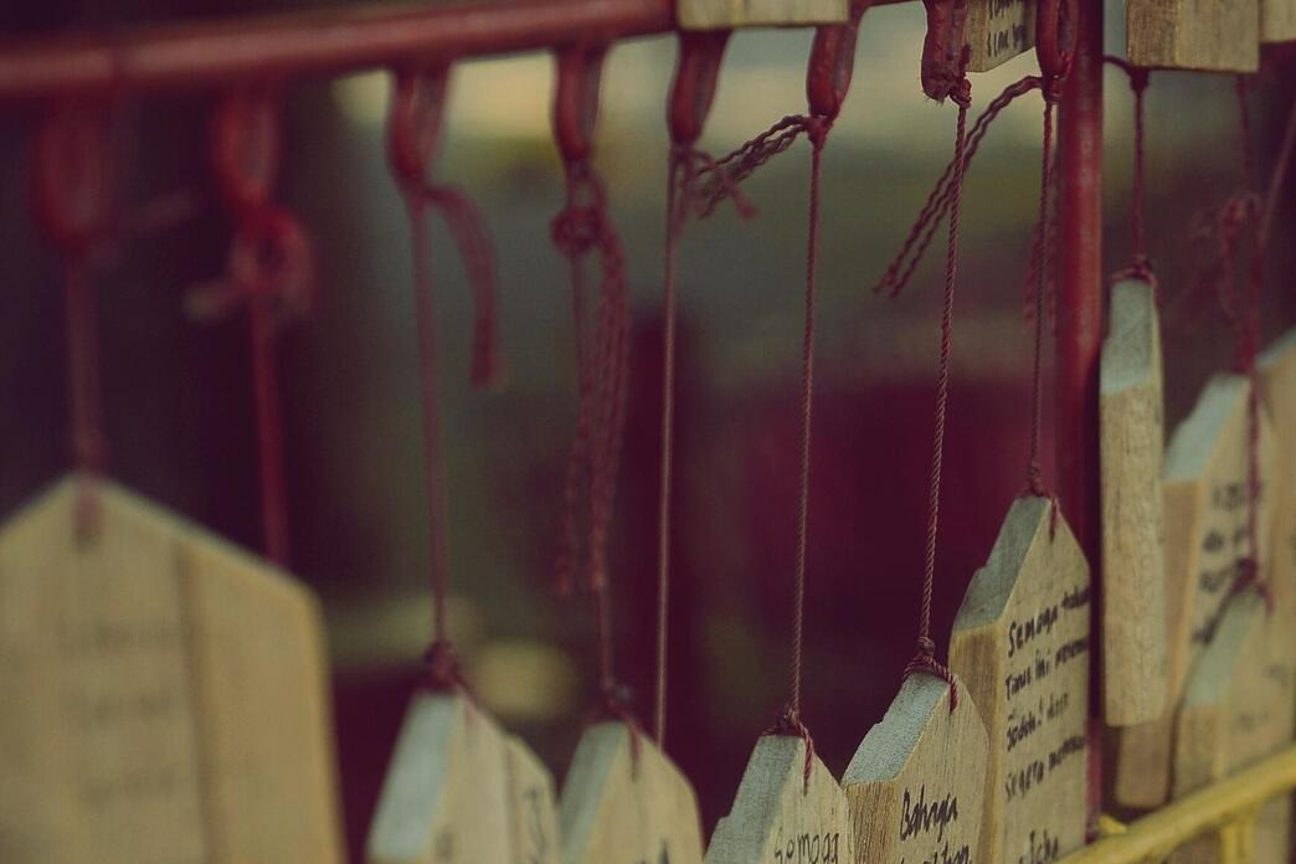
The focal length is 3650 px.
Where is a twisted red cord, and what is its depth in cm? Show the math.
Location: (946, 188)
Edges: (883, 294), (1028, 76)
Size in pixels = sqrt((1028 - 883)^2 + (294 - 76)^2) = 262 px
Real size ≈ 5.3 cm
Distance = focal length * real size / size in pixels = 3650 * 5.3 / 262 = 73.8 cm
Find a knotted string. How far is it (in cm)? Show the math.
Location: (482, 274)
Edges: (427, 70), (448, 688)
Size in pixels = sqrt((448 - 427)^2 + (688 - 70)^2) = 618 px
Real size ≈ 10.1 cm
Distance = focal length * real size / size in pixels = 3650 * 10.1 / 618 = 59.7 cm
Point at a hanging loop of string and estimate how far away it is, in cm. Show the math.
Location: (594, 353)
Edges: (582, 45), (632, 745)
Size in pixels = sqrt((632 - 582)^2 + (745 - 45)^2) = 702 px
Real size ≈ 12.2 cm
Distance = focal length * real size / size in pixels = 3650 * 12.2 / 702 = 63.4 cm
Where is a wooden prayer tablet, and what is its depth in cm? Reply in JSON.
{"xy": [1028, 700], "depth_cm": 75.1}
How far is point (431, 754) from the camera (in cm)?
59.5
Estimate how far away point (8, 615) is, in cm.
54.2
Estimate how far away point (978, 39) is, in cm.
71.9
